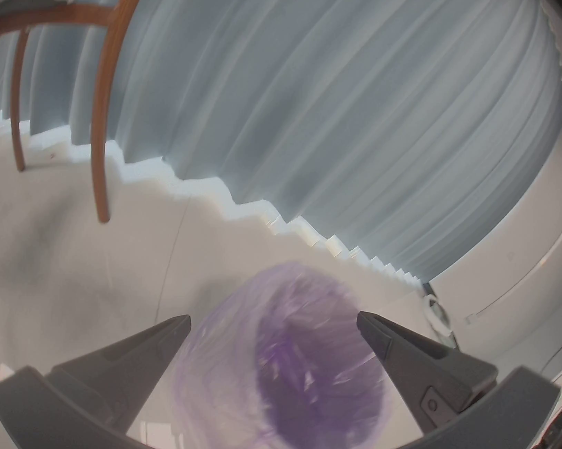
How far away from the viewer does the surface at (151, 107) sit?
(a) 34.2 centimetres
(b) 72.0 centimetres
a

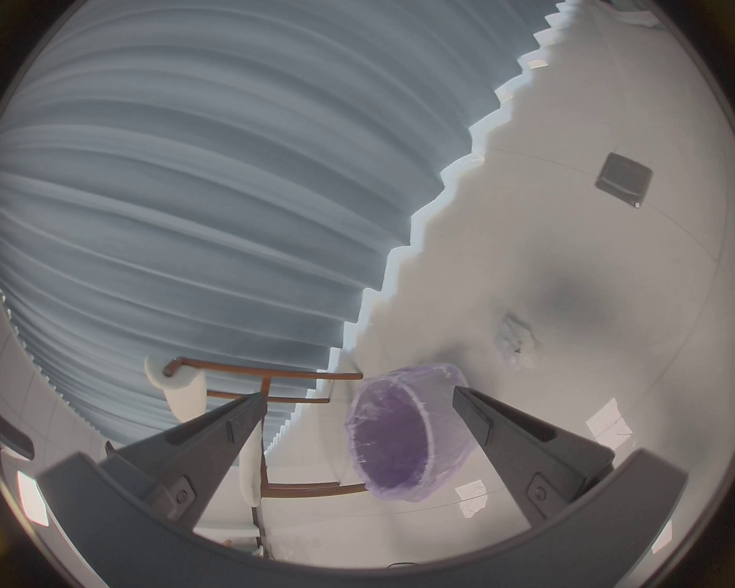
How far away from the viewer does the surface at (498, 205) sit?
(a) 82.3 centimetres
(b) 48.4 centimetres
b

